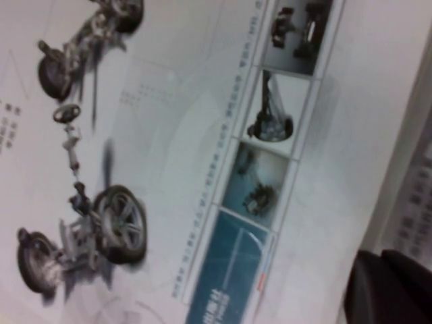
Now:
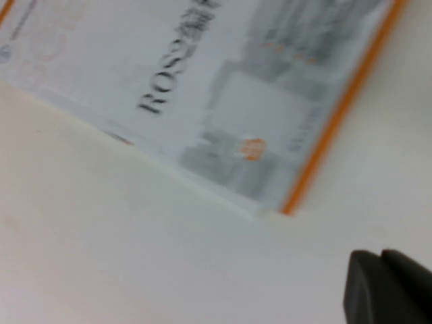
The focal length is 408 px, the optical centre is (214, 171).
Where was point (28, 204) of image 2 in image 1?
out of view
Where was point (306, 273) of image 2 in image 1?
out of view
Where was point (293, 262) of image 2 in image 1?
out of view
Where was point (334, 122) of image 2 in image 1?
out of view
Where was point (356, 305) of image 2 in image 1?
on the gripper
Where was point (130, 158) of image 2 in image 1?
out of view
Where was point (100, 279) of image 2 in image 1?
out of view
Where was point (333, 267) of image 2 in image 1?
out of view
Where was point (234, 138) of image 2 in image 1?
out of view
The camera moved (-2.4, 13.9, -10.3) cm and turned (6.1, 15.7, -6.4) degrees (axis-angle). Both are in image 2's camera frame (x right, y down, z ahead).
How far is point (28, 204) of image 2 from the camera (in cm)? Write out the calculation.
Same point in image 1: out of view, so can't triangulate
Depth ≈ 29.9 cm
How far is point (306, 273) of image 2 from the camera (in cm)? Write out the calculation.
Same point in image 1: out of view, so can't triangulate
Depth ≈ 26.2 cm
